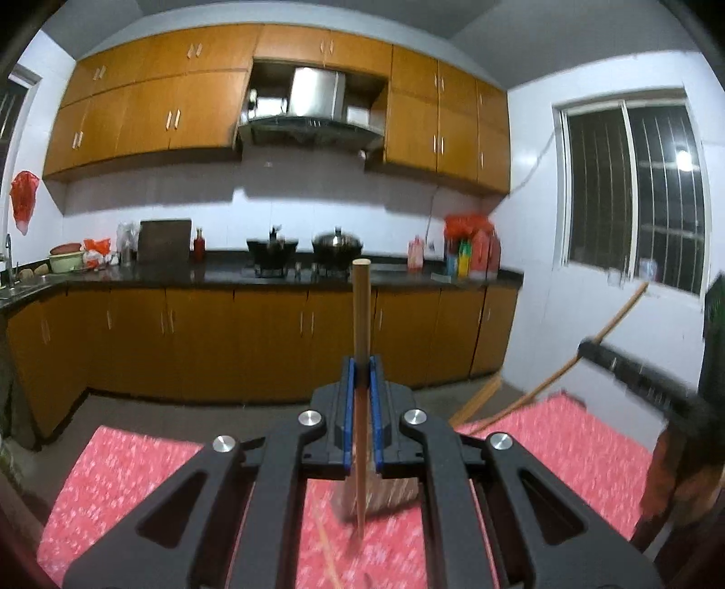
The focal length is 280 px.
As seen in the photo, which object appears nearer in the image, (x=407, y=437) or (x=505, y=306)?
(x=407, y=437)

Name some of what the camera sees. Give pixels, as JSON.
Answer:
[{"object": "red tablecloth", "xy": [127, 476]}, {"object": "upright wooden chopstick", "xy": [361, 313]}]

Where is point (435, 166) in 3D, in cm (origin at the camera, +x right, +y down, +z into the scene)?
(49.9, -86.9, 169.2)

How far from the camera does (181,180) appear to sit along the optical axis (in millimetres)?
1522

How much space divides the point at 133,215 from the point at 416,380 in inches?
92.10

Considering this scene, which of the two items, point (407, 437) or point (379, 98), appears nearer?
point (407, 437)

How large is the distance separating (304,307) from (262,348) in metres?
0.322

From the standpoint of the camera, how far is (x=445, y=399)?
1.743m

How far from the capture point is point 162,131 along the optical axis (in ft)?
3.609

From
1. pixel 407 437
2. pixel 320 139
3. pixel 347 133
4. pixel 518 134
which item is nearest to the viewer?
pixel 407 437

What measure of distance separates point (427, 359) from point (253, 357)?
1083mm

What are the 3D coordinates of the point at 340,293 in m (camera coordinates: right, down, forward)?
(-0.111, -0.013, 1.468)

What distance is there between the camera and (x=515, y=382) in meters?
1.899

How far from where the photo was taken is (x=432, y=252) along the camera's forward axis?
2.239 meters

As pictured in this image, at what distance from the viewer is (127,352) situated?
1.135 m

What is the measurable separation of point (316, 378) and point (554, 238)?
182.8cm

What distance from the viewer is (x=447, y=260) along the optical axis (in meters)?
2.141

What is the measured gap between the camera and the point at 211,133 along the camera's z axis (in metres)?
1.214
